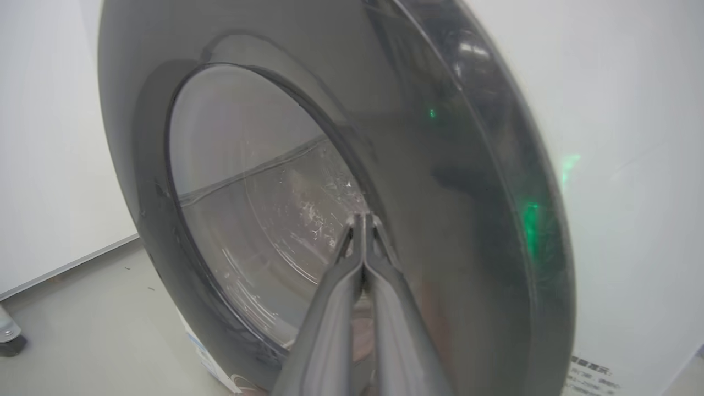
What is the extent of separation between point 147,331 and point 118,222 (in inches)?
16.13

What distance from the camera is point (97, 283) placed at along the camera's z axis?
735 mm

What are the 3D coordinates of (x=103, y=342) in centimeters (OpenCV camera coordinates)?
(-55.4, 32.7, 58.0)

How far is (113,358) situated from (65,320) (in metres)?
0.20

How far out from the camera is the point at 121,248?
0.88 m

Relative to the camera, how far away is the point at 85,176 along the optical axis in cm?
73.1

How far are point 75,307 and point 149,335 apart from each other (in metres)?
0.24

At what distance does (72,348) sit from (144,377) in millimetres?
200

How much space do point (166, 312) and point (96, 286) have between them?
247mm

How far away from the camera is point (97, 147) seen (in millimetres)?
724

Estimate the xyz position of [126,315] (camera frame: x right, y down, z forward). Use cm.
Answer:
(-55.3, 29.5, 65.1)

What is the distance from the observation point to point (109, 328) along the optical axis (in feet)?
2.02

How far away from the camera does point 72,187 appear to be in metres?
0.72

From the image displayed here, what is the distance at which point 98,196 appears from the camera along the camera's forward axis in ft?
2.52

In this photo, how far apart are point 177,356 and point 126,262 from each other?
43.1 centimetres

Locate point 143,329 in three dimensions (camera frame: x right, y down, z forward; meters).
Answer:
(-0.488, 0.313, 0.622)

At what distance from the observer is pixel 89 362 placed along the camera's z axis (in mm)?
536

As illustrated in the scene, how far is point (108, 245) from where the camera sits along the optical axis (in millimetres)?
829
